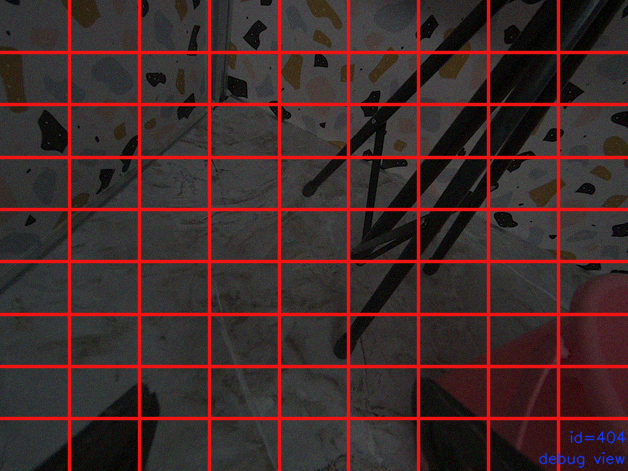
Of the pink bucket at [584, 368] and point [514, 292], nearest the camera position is the pink bucket at [584, 368].
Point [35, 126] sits 24.1 cm from the camera.
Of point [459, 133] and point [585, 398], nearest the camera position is point [585, 398].
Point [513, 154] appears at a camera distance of 25.5 cm.
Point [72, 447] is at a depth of 5.7 cm.
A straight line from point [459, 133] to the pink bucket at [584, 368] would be 16.0 cm long.
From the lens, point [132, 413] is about 7.3 cm away.
